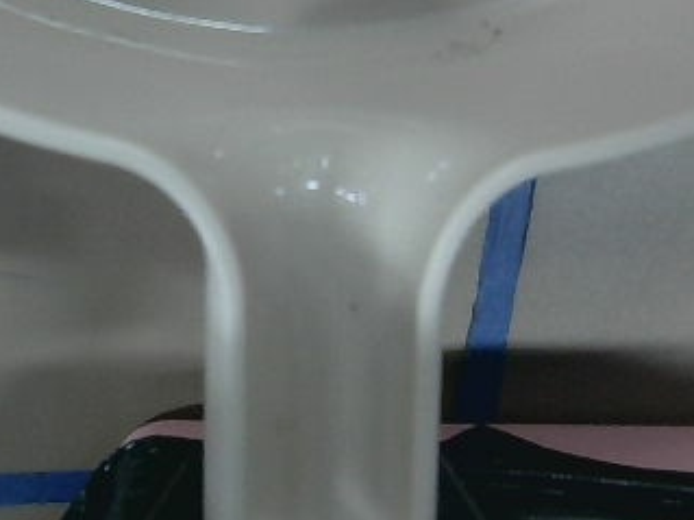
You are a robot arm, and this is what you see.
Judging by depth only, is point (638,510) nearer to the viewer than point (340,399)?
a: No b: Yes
a
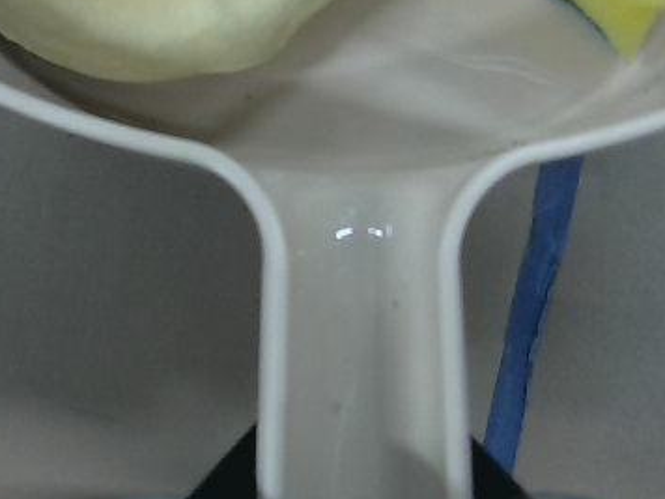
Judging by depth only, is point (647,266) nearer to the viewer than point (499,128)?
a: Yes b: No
b
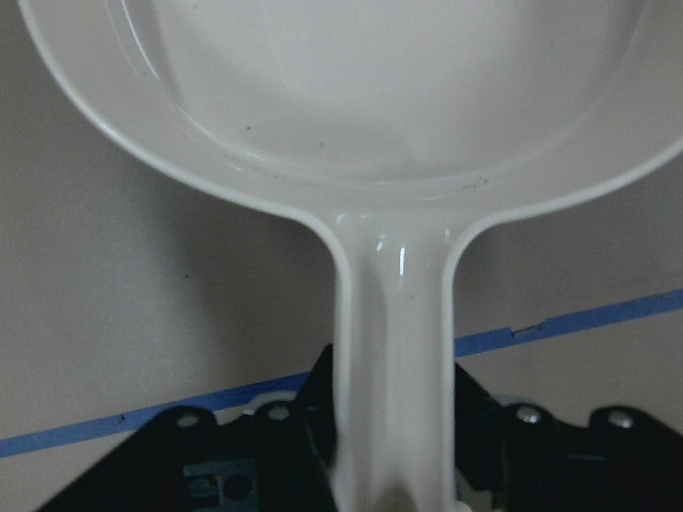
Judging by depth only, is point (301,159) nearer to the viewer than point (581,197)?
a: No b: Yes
a
